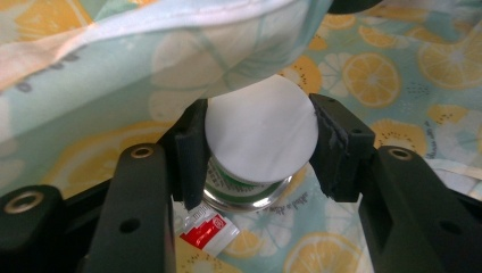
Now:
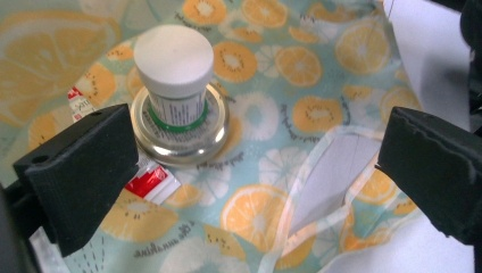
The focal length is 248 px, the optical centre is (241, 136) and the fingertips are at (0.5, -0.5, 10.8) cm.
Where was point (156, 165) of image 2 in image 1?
[213, 214]
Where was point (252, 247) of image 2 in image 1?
out of view
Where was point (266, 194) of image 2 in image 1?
[333, 244]
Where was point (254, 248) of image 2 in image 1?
out of view
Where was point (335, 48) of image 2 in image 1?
[419, 54]
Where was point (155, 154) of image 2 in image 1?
[212, 201]
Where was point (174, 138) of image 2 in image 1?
[236, 188]
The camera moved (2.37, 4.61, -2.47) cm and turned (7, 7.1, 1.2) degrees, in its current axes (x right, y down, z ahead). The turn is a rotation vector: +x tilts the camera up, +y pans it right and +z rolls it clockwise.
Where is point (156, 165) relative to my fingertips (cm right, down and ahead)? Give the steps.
Match in image 1: (213, 214)
Lens distortion: small
Corrected for the turn = (213, 214) rotated by (-7, -7.1, -1.2) degrees = (181, 252)
Shift in y = 252 − 165 = 87 px
Pixels from centre = 252 − 136 = 116 px
Depth = (focal length × move down − pixels from centre × move ahead) / shift = (248 × 4.61 − 116 × (-2.47)) / 87 = (1143.28 − (-286.52)) / 87 = 1429.8 / 87 = 16.4 cm
Right of the camera = (x − centre x) × depth / focal length = (156 − 241) × 16.4 / 248 = -5.6 cm
Down from the camera = (y − centre y) × depth / focal length = (165 − 136) × 16.4 / 248 = 1.9 cm
Offset = (right, down, depth) − fingertips = (-5.6, 1.9, 16.4) − (0.5, -0.5, 10.8) = (-6.1, 2.4, 5.6) cm
Would the fingertips close on that exact spot? no
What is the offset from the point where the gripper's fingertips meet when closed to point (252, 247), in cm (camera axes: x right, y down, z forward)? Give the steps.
Match in image 1: out of view, so can't triangulate
Estimated depth ≈ 15.3 cm
Right of the camera = (x − centre x) × depth / focal length = (252 − 241) × 15.3 / 248 = 0.7 cm
Down from the camera = (y − centre y) × depth / focal length = (247 − 136) × 15.3 / 248 = 6.8 cm
Offset = (right, down, depth) − fingertips = (0.7, 6.8, 15.3) − (0.5, -0.5, 10.8) = (0.2, 7.3, 4.5) cm
Would the fingertips close on that exact spot? no
